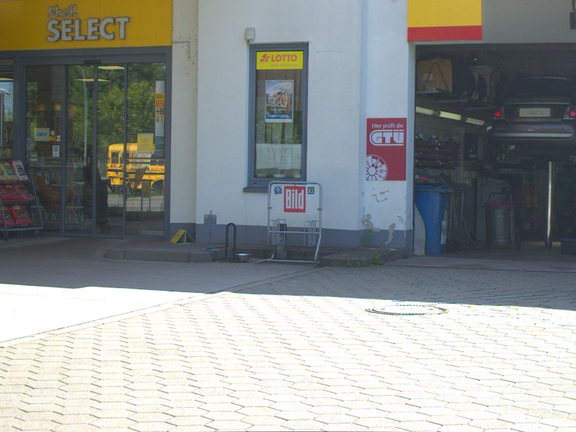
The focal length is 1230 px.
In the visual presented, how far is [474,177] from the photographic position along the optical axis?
64.4 ft

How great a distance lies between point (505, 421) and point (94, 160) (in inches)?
683

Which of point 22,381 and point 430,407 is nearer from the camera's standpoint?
point 430,407

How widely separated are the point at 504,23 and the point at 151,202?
635 cm

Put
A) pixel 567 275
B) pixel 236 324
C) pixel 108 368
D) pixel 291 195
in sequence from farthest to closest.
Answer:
pixel 291 195
pixel 567 275
pixel 236 324
pixel 108 368

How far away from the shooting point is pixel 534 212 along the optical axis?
23754 mm

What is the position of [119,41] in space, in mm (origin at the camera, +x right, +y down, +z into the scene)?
(-2683, -2757, 19612)

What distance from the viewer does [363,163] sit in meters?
17.8

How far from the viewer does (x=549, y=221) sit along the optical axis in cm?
2541

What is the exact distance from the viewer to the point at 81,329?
9.52 meters

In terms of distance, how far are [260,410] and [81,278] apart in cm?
705

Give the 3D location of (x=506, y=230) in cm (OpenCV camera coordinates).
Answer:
(356, 24, 2011)

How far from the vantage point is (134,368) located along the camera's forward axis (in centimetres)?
795

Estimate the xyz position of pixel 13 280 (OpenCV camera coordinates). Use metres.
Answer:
(-2.91, 0.69, 13.11)

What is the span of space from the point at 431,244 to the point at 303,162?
7.46 ft

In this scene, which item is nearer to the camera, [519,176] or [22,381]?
[22,381]

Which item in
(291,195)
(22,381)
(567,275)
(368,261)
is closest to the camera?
(22,381)

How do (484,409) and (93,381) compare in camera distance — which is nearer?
(484,409)

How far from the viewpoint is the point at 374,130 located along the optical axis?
17874 mm

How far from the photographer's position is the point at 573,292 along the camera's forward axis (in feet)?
40.8

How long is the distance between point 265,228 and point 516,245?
3802 millimetres

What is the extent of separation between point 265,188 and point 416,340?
931cm

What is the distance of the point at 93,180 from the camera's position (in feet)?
75.9
